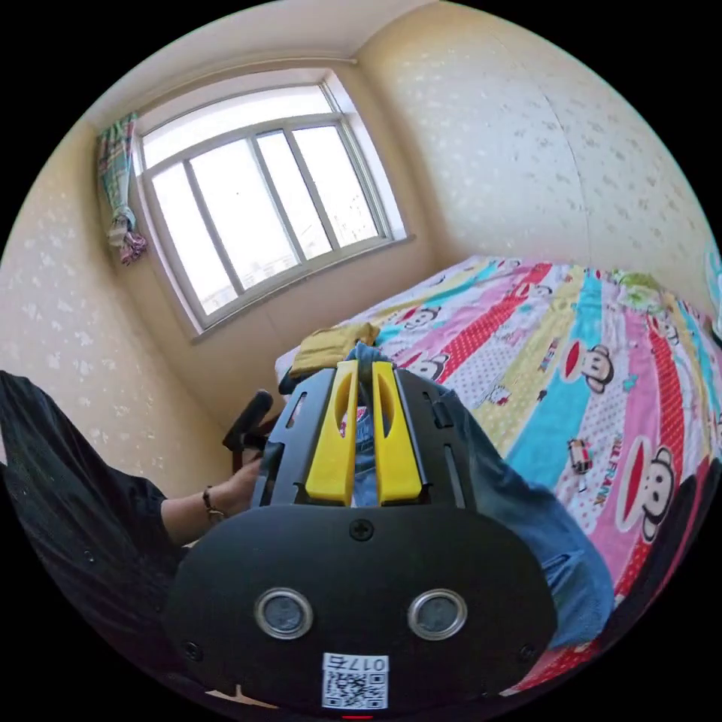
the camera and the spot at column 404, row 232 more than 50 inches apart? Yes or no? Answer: yes
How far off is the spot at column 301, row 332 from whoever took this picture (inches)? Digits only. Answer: 62.5
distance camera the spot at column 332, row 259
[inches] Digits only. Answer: 63.6
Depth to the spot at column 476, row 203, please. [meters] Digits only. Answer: 1.232
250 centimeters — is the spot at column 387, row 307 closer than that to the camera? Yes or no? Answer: yes
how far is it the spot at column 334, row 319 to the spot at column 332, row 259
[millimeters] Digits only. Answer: 521
